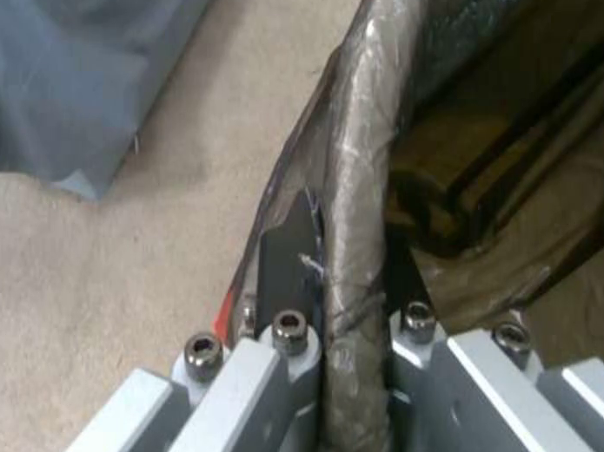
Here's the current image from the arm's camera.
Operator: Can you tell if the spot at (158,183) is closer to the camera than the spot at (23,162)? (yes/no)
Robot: no
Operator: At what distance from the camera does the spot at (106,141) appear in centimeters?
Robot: It's about 42.2 cm away.
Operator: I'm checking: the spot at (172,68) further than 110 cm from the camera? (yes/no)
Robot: no
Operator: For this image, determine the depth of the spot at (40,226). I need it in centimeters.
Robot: 56.3 cm from the camera.
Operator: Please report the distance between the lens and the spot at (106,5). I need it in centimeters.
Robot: It's about 42.9 cm away.
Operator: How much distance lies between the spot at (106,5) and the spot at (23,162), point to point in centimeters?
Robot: Just about 15.1 cm.
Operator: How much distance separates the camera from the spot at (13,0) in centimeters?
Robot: Roughly 33.9 cm.
